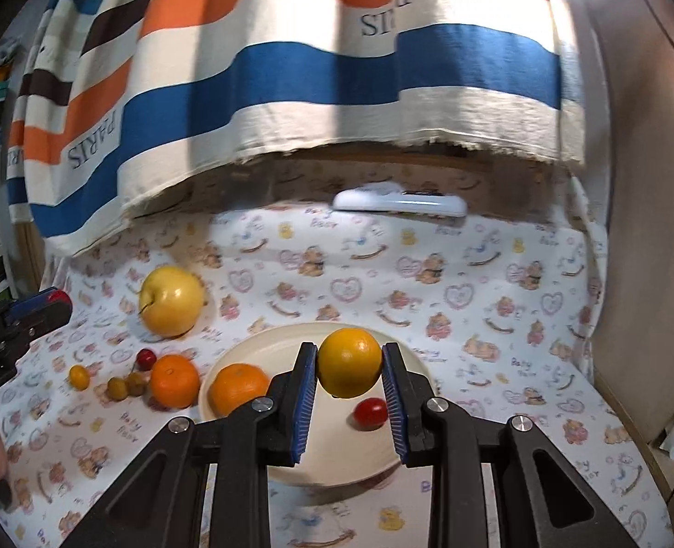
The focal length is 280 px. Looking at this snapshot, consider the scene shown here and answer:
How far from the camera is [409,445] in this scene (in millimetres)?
67

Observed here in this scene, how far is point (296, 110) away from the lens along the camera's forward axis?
22.8 cm

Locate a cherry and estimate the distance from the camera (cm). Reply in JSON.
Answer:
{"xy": [146, 358], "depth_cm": 25.1}

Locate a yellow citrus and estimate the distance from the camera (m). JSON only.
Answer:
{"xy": [350, 362], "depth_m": 0.107}

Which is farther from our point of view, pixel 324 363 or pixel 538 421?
pixel 538 421

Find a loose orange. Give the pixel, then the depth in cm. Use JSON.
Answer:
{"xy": [175, 380], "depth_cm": 20.3}

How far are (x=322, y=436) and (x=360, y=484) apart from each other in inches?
1.97

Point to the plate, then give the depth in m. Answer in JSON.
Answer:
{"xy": [349, 449], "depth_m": 0.180}

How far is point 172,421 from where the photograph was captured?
66 millimetres

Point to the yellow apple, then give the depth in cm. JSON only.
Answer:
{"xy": [172, 301], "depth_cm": 29.3}

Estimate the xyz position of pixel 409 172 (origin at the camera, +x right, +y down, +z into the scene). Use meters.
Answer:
(0.106, -0.149, 0.386)

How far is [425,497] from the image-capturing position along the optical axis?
0.138 meters

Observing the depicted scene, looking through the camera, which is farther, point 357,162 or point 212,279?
point 357,162

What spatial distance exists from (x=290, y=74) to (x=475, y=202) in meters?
0.291

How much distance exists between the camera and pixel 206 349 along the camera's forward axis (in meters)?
0.303

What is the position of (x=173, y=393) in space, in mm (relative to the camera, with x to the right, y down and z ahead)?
(-142, 101, 198)

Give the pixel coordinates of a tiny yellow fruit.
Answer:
(79, 377)

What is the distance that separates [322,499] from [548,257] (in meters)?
0.336

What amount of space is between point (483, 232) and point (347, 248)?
0.150 metres

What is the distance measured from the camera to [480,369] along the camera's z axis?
27.8 cm

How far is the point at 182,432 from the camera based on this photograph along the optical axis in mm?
63

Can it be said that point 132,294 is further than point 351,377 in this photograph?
Yes

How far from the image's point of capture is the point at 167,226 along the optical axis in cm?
33.2
